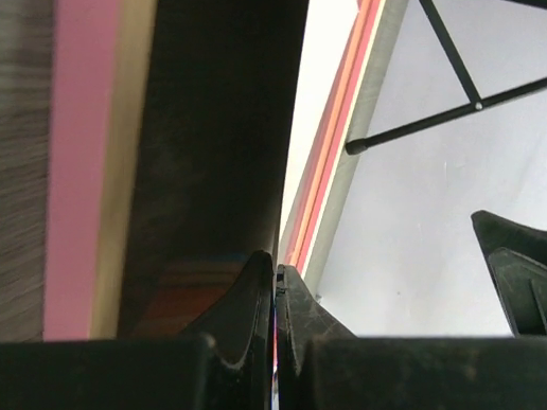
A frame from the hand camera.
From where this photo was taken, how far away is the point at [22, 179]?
135 mm
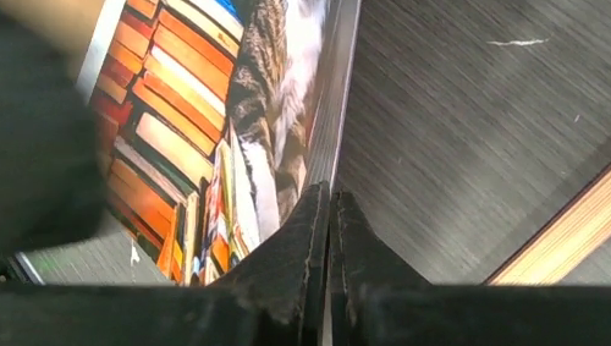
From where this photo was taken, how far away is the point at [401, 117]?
261 mm
